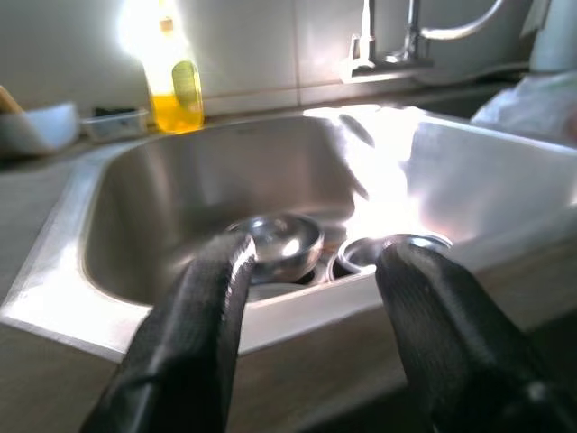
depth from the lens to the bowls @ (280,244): 55 cm
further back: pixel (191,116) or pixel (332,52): Pixel (332,52)
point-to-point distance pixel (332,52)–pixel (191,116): 29 cm
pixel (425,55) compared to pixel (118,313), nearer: Pixel (118,313)
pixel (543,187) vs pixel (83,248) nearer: Pixel (83,248)
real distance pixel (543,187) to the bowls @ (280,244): 34 cm
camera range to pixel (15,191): 35 cm
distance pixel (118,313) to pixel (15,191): 27 cm
